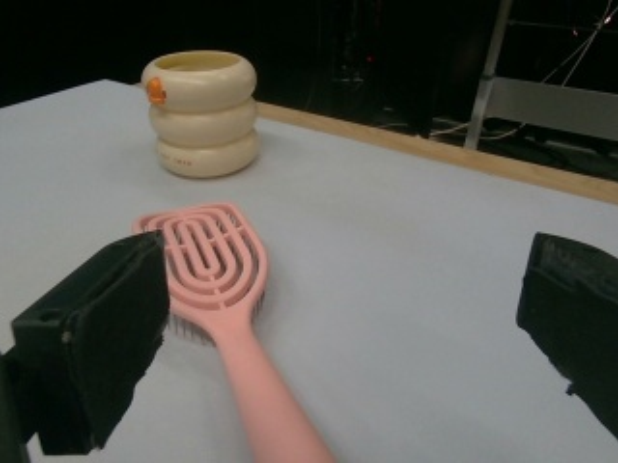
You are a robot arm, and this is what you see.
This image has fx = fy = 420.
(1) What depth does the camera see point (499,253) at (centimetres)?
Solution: Roughly 31.3 centimetres.
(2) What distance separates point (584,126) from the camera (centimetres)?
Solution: Approximately 148.7 centimetres.
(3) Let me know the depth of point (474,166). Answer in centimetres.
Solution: Close to 47.6 centimetres.
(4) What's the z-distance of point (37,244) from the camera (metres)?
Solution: 0.313 metres or so.
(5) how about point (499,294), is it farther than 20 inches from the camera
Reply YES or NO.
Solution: NO
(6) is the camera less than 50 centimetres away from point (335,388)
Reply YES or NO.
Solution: YES
